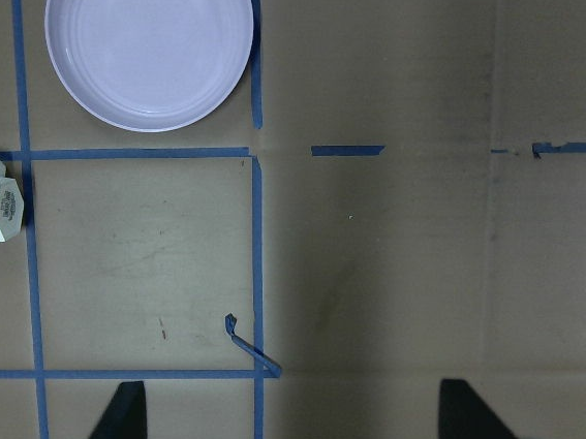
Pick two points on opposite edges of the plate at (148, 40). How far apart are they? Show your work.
Physical size ≈ 19.5 cm
Edge pixels: (48, 48), (250, 48)
Apparent size = 250 − 48 = 202 px
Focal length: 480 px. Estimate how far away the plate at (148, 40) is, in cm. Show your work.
Depth = focal length × physical size ÷ apparent size = 480 × 19.5 ÷ 202 = 46.3 cm
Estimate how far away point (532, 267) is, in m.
0.497
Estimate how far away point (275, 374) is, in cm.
51.8
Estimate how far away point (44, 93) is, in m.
0.487
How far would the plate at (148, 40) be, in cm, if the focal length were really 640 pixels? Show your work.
Depth = focal length × physical size ÷ apparent size = 640 × 19.5 ÷ 202 = 61.8 cm
